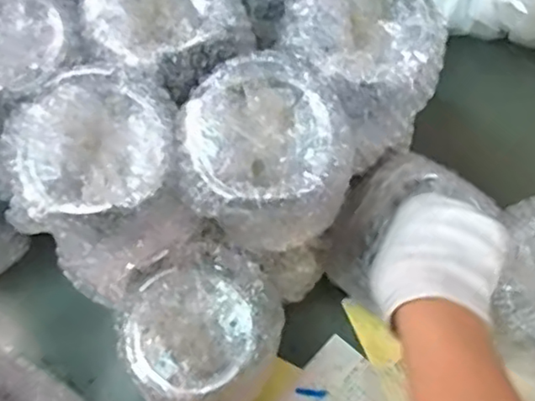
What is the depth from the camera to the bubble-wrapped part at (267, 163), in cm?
44.5
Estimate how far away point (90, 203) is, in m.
0.38
